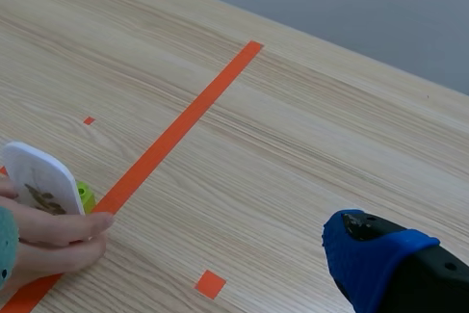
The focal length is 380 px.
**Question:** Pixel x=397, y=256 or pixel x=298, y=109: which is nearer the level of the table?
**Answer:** Pixel x=298, y=109

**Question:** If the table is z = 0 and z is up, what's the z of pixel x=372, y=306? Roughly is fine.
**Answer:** 8 in

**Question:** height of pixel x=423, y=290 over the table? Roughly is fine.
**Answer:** 9 in

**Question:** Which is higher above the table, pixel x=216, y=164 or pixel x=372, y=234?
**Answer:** Pixel x=372, y=234

